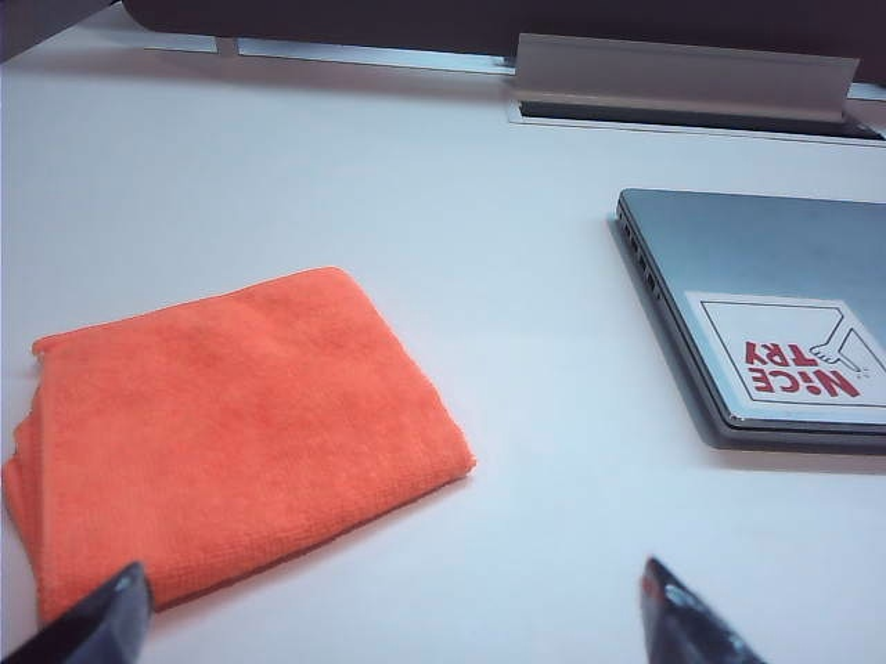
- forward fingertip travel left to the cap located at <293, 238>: Cap not visible
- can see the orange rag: Yes
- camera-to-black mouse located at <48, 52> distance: No black mouse visible
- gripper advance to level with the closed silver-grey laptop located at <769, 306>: 9.6 inches
